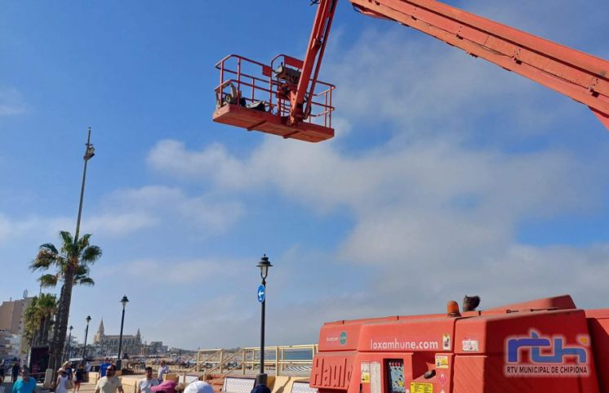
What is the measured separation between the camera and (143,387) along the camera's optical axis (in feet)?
35.9

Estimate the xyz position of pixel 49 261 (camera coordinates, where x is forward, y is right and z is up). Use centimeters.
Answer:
(3362, -1682, -431)

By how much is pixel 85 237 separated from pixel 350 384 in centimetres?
3210

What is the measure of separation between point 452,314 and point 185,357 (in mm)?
64133

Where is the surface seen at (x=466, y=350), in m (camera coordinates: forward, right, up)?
(4.75, 1.51, -1.43)

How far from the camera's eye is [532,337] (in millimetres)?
4711

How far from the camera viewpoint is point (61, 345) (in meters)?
31.3

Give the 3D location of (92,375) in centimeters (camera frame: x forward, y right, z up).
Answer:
(3409, -1416, -1195)

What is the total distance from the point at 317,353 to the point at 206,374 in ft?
48.4

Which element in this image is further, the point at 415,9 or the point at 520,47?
the point at 415,9

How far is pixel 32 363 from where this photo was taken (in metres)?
29.8

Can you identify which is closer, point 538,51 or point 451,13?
point 538,51

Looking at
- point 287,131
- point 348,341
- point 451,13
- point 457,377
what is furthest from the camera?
point 287,131

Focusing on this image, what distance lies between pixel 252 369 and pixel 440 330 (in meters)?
15.8

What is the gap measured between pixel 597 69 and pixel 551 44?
3.06ft

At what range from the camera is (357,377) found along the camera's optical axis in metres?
5.78

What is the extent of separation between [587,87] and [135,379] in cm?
2231

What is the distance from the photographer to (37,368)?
98.1 ft

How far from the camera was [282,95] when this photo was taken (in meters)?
15.8

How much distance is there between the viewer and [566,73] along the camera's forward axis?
24.9 ft

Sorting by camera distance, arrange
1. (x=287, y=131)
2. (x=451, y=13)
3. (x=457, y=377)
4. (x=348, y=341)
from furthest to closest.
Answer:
(x=287, y=131) → (x=451, y=13) → (x=348, y=341) → (x=457, y=377)

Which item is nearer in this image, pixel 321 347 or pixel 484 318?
pixel 484 318

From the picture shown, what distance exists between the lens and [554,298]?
5.51m
